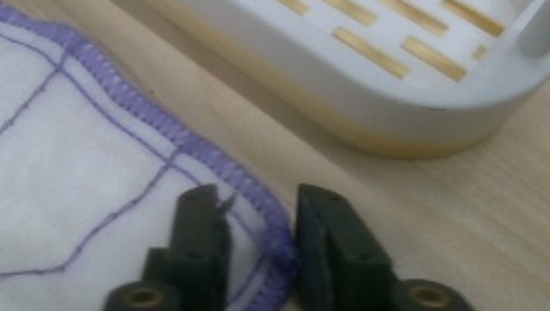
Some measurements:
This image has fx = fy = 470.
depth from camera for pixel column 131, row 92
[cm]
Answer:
I'd estimate 12.6 cm.
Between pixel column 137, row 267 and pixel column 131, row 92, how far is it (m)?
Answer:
Just about 0.055 m.
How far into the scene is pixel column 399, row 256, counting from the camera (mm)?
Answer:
Looks like 116 mm.
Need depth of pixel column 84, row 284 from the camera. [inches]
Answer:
I'd estimate 3.5 in.
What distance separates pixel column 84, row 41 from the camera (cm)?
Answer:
Maybe 13.7 cm.
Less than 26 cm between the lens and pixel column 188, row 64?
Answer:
Yes.
